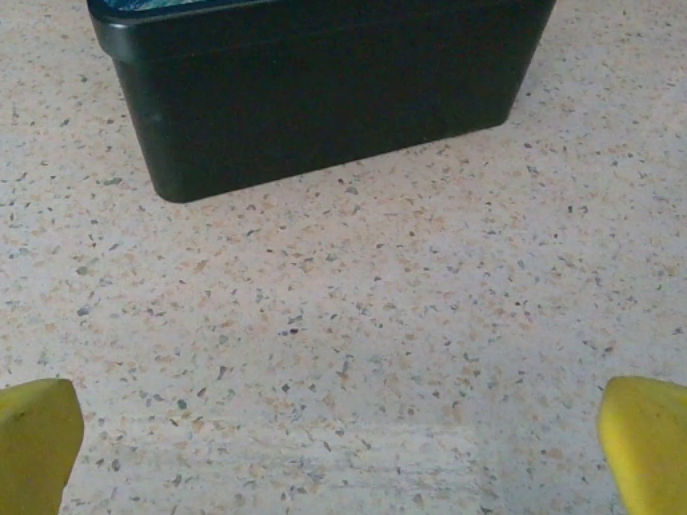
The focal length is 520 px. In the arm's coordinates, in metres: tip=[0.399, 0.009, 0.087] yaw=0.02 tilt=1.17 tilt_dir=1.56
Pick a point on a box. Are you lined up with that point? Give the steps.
Box: pixel (315, 34)
Going straight down, the gripper lands at: (318, 500)
Gap right in the image ≈ -0.007 m
Gap up in the image ≈ 0.124 m
Image right, in the arm's axes = (cos(yaw), sin(yaw)) = (cos(0.02), sin(0.02)) = (1.000, 0.020)
Image up, in the arm's axes = (-sin(yaw), cos(yaw)) = (-0.020, 1.000)
Move = gap right · image right + gap up · image up = -0.007 · (1.000, 0.020) + 0.124 · (-0.020, 1.000) = (-0.009, 0.124) m
Target = tip + move = (0.399, 0.009) + (-0.009, 0.124) = (0.390, 0.133) m
Length of the move = √((-0.009)² + 0.124²) = 0.124 m
Lined up (within 0.02 m)? 0.124 ≥ 0.02, so no
